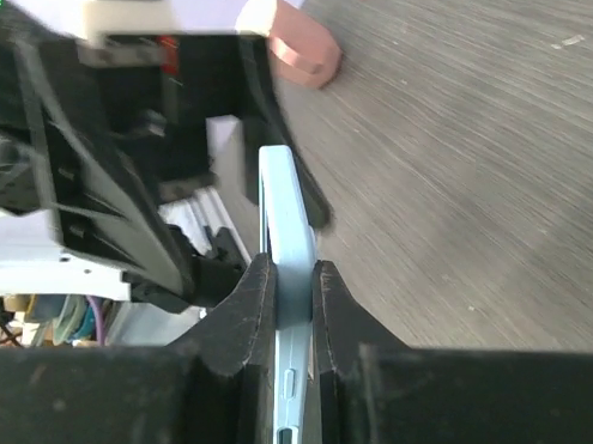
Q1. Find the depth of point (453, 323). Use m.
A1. Approx. 0.365 m

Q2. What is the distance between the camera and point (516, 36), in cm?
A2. Approx. 38.1 cm

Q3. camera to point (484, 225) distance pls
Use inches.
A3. Approx. 14.3 in

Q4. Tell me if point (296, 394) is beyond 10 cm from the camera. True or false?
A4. True

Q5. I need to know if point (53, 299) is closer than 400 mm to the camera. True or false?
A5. False

